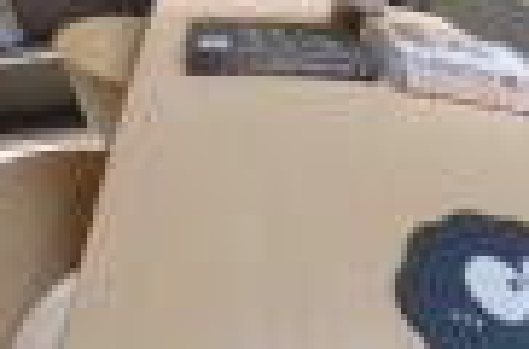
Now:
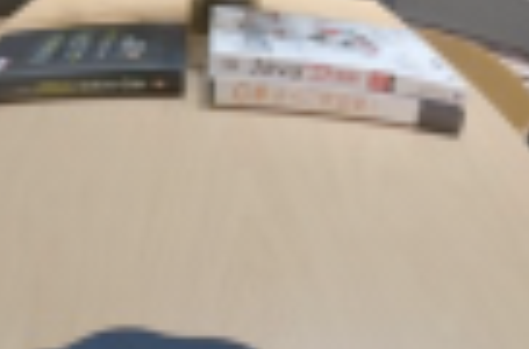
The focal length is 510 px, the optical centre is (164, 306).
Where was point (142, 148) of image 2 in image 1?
[382, 113]
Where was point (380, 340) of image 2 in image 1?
out of view
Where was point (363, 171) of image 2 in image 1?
[518, 139]
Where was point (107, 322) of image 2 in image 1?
[449, 209]
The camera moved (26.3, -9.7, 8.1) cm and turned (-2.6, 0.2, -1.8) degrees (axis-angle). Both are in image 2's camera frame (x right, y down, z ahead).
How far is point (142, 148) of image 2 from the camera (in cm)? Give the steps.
Same point in image 1: (382, 113)
Lens distortion: too large to triangulate
Estimated depth: about 40.5 cm
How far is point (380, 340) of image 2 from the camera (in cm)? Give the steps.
Same point in image 1: out of view, so can't triangulate
Estimated depth: about 26.5 cm
